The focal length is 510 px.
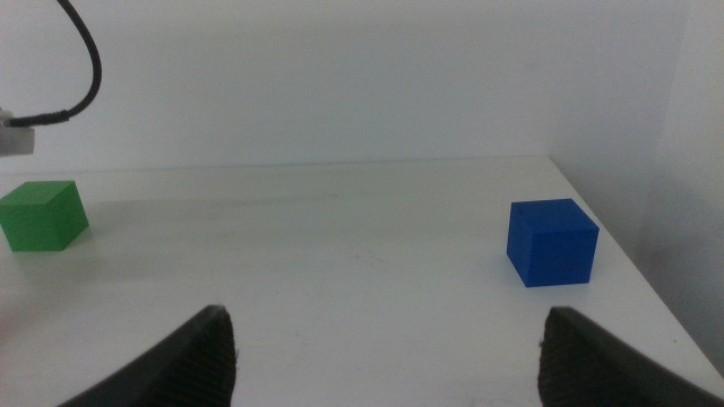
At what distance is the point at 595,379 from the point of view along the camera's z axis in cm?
9.2

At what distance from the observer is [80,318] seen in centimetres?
39.4

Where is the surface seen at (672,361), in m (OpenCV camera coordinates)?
(0.200, 0.098, 0.323)

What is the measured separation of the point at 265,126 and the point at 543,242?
0.38 meters

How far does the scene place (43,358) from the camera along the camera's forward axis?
355 millimetres

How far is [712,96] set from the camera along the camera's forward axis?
0.53 metres

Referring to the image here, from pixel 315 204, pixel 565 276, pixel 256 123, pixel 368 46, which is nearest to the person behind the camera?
pixel 565 276

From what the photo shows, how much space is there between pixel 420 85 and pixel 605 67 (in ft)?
0.70

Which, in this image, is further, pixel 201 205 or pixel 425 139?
pixel 425 139

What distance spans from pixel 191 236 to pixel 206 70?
0.22 m

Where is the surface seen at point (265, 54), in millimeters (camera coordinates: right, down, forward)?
(-104, -177, 599)

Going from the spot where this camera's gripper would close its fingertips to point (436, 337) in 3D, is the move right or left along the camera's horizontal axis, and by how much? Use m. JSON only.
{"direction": "right", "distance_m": 0.049}

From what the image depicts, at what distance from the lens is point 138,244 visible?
49.3cm

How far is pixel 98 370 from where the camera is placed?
1.119 feet

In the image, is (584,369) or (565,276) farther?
(565,276)

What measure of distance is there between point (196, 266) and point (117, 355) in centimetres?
11.4

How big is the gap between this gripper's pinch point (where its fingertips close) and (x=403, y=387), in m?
0.21

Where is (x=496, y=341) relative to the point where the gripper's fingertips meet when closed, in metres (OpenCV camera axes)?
(0.088, 0.060, 0.227)

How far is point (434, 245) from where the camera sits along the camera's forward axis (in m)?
0.46

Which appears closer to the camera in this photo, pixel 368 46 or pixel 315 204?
pixel 315 204

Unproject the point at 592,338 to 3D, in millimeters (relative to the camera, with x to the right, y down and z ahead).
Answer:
(45, 25, 97)

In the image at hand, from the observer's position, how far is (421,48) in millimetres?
591

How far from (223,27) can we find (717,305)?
2.014 feet

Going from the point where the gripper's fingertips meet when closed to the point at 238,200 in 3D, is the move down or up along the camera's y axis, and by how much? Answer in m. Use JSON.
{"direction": "up", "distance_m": 0.038}

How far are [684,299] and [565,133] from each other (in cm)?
23.4

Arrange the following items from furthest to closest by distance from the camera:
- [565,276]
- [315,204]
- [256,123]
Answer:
[256,123] → [315,204] → [565,276]

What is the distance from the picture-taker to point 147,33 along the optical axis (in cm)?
59.1
